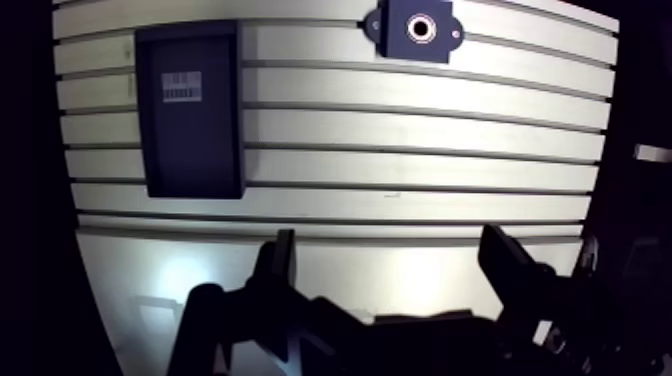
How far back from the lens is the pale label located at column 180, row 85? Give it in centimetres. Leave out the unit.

42.6

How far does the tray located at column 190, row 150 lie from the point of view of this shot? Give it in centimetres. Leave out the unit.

45.8

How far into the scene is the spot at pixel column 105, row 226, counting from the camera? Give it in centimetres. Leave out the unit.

50.3

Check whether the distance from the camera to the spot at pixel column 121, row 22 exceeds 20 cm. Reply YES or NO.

YES

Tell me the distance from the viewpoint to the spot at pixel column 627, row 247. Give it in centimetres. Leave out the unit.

169.3

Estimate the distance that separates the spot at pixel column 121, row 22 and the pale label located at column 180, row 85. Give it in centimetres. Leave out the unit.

12.0

